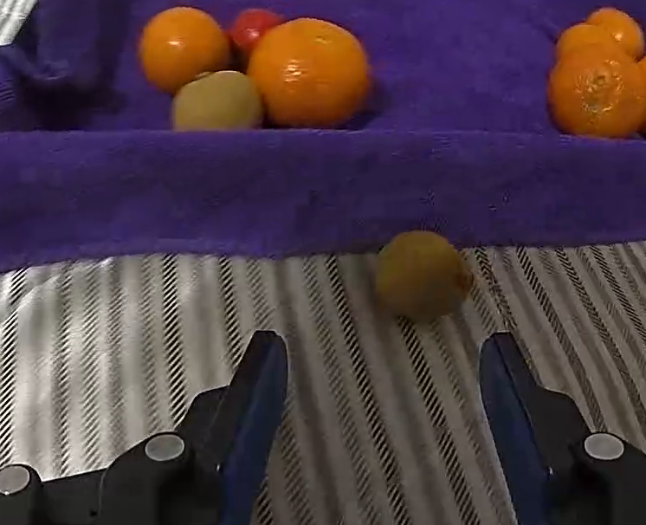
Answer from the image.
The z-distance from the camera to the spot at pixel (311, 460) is 12.1 cm.
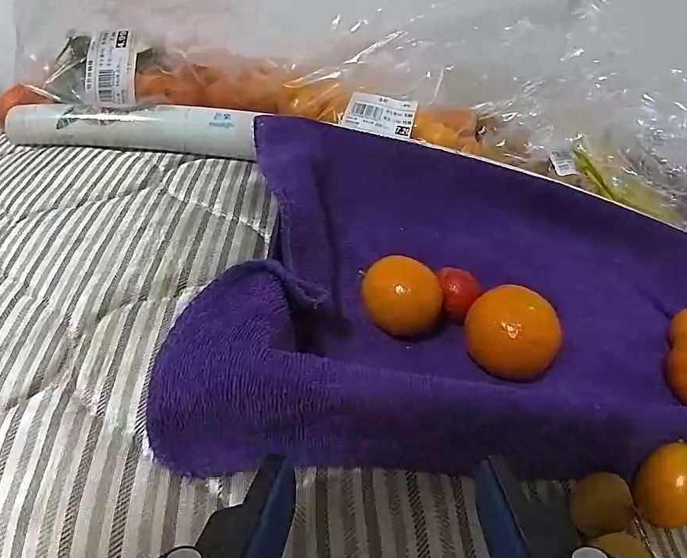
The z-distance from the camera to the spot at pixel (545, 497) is 15.3 cm.
